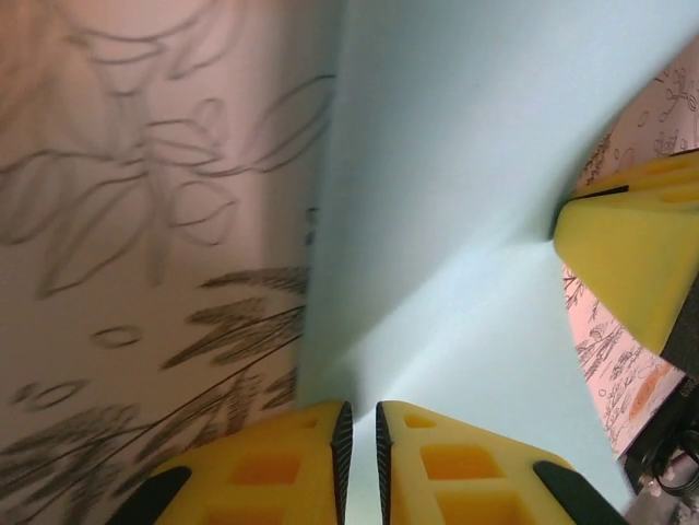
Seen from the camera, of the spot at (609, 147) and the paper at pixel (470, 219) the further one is the spot at (609, 147).
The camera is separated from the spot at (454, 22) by 75 millimeters.
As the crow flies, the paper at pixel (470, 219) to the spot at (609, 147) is 66 millimeters.
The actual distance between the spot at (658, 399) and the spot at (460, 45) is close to 347 millimeters.
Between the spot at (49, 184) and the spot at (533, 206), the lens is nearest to the spot at (49, 184).
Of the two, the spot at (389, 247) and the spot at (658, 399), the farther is the spot at (658, 399).
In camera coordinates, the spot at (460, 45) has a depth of 78 millimeters.
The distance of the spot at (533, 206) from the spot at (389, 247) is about 51 millimeters.
